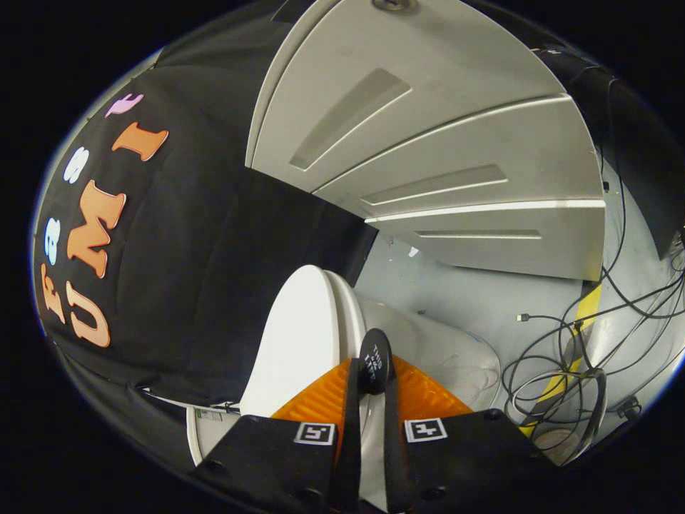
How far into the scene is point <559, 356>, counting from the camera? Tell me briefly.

Point <559, 356> sits about 23.6 cm away.

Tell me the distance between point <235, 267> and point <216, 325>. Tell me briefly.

Estimated: 32.9 cm.

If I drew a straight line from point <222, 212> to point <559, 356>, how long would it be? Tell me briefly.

It comes to 109.8 cm.

